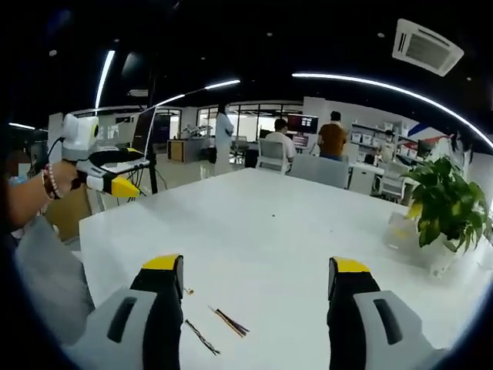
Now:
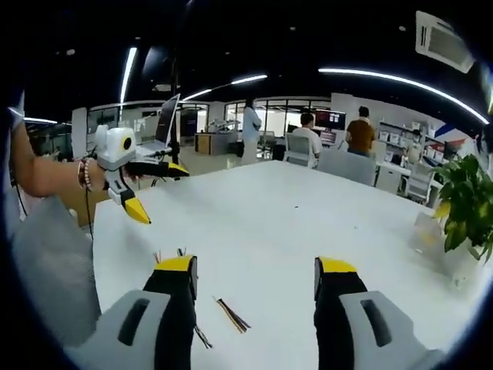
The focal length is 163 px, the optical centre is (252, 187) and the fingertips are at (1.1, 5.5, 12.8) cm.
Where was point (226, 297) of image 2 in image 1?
[223, 307]
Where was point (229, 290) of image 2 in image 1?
[223, 298]
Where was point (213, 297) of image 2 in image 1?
[210, 308]
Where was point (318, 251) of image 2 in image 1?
[302, 255]
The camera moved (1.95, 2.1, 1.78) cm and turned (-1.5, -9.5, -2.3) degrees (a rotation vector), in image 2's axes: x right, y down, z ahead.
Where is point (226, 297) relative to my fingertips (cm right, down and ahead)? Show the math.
Match in image 1: (223, 307)
Lens distortion: too large to triangulate
Depth ≈ 21.4 cm
Right of the camera ≈ -4.1 cm
Down from the camera ≈ 17.5 cm
From the fingertips = (right, down, depth) - fingertips = (-4.1, 17.5, 21.4) - (1.1, 5.5, 12.8) = (-5.2, 12.0, 8.6) cm
If I closed now, would that point be between the fingertips? no
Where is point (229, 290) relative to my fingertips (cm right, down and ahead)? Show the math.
Match in image 1: (223, 298)
Lens distortion: too large to triangulate
Depth ≈ 22.9 cm
Right of the camera ≈ -3.9 cm
Down from the camera ≈ 16.9 cm
From the fingertips = (right, down, depth) - fingertips = (-3.9, 16.9, 22.9) - (1.1, 5.5, 12.8) = (-5.0, 11.4, 10.1) cm
If I closed now, would that point be between the fingertips? no
